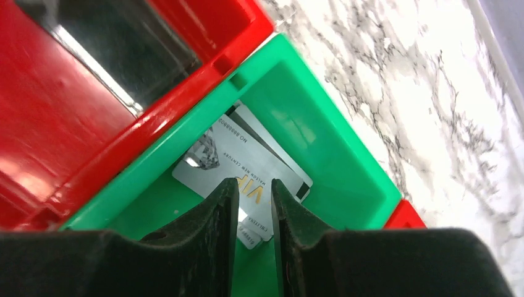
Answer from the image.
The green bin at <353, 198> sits 71mm from the gripper's fingertips.
